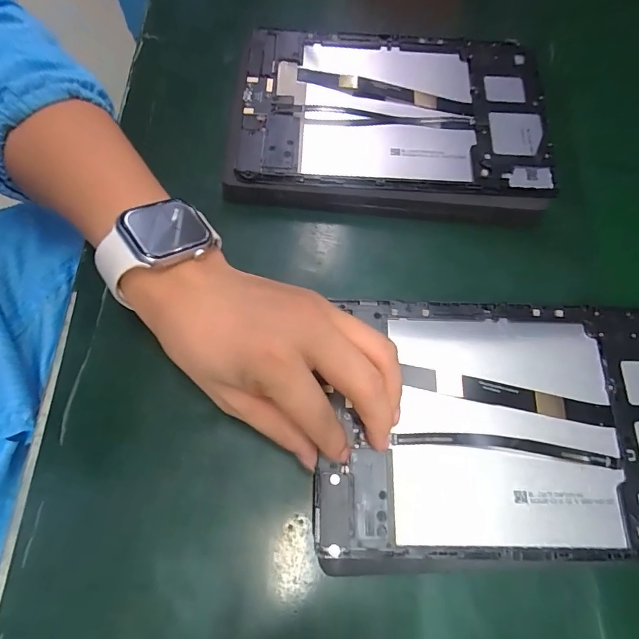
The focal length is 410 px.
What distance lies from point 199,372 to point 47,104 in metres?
0.189

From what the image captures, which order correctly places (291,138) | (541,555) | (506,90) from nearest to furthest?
1. (541,555)
2. (291,138)
3. (506,90)

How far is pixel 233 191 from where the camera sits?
0.305 meters

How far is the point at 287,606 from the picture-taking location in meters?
0.239

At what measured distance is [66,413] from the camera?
0.265 meters

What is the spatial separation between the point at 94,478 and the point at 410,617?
0.677 ft

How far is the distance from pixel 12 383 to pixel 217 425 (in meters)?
0.164

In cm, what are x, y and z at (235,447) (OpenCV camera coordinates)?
(-5.4, 8.3, 26.7)

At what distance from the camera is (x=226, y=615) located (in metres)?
0.236

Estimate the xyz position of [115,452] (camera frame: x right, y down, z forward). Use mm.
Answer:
(-130, 84, 262)

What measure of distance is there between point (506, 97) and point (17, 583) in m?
0.469

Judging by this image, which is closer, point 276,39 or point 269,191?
point 269,191

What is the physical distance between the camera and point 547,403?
255 mm

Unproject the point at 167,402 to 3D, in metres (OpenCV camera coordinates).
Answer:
(-0.101, 0.055, 0.274)

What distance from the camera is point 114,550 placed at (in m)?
0.243

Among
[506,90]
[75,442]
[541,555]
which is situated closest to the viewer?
[541,555]

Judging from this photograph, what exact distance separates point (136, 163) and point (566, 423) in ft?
1.038

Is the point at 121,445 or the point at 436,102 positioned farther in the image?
the point at 436,102

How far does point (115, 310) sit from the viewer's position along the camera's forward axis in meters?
0.287

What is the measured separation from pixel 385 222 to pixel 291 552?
235 millimetres

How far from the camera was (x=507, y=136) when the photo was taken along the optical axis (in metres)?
0.319

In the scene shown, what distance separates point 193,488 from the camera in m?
0.259

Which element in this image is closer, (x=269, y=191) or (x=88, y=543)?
(x=88, y=543)
